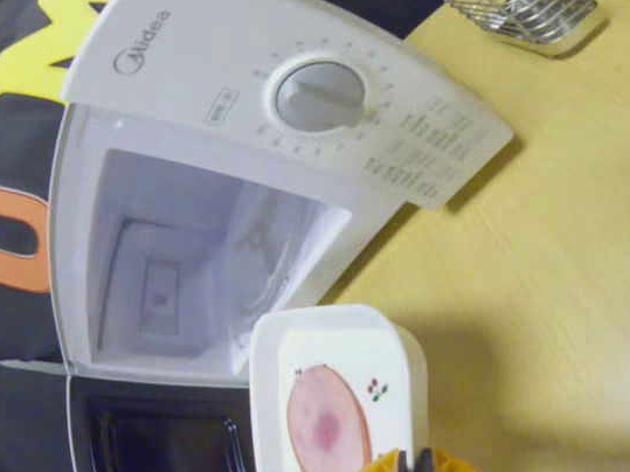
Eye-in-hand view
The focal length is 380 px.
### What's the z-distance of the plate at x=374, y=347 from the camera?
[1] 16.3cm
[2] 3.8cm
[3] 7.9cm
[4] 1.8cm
[1]

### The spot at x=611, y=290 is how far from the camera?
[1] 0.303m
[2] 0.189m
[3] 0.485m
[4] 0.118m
[4]

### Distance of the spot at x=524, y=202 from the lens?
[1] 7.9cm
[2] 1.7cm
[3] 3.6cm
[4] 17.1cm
[4]

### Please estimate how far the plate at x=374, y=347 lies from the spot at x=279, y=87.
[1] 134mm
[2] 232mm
[1]

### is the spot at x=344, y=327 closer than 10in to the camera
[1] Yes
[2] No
[1]

